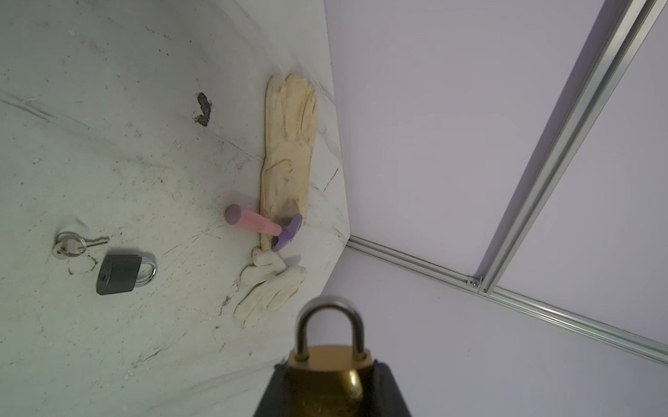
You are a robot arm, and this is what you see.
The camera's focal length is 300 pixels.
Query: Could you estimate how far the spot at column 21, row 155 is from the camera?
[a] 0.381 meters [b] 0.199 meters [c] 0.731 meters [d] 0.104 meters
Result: [b] 0.199 meters
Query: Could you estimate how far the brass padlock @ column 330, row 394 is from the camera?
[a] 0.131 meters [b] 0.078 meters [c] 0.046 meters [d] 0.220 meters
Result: [b] 0.078 meters
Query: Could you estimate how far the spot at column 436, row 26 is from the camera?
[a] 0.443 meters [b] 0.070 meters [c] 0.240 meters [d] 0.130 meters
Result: [a] 0.443 meters
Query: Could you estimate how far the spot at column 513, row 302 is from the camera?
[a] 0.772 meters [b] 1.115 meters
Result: [a] 0.772 meters
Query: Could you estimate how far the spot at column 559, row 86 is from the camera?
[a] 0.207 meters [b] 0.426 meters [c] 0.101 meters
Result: [b] 0.426 meters
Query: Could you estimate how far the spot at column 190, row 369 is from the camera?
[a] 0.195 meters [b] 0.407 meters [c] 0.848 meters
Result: [b] 0.407 meters
